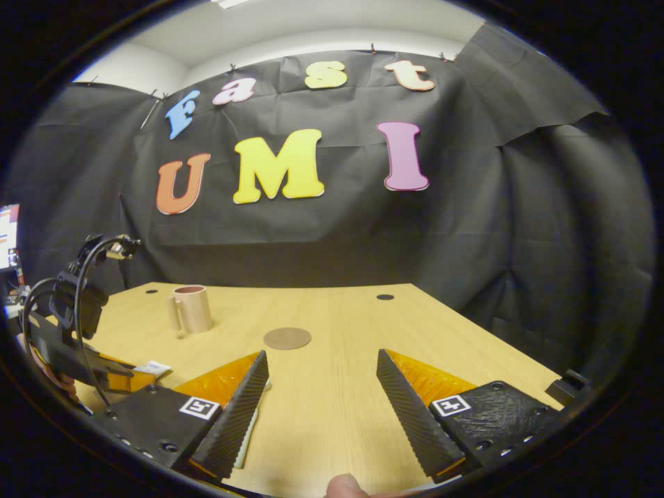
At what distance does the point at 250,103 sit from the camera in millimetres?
789

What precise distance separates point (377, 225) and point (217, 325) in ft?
2.007

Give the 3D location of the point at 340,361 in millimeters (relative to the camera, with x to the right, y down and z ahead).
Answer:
(16, 211, 325)

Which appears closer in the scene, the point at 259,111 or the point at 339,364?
the point at 339,364

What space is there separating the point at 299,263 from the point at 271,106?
32.02 inches

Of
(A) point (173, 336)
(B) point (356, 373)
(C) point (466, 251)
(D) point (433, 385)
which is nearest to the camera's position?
(D) point (433, 385)

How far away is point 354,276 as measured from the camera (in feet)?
2.594

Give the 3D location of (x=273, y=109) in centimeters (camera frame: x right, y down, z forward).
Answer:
(-25.3, -71.0, 78.4)

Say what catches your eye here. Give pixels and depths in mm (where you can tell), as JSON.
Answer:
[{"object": "cup", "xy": [192, 308], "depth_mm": 382}, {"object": "toothpaste", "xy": [154, 368]}, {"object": "coaster", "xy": [287, 338], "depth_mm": 401}, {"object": "desk", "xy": [350, 401], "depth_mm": 223}]

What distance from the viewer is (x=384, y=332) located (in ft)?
1.392

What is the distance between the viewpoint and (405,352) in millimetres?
338

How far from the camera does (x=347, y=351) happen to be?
358mm

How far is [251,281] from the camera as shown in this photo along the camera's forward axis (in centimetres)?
81.3

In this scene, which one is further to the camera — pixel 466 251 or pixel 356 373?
pixel 466 251

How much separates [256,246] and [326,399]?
678mm

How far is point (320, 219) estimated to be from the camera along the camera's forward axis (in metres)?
0.781

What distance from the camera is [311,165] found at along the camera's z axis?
0.777 metres

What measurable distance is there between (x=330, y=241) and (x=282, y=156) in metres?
0.421
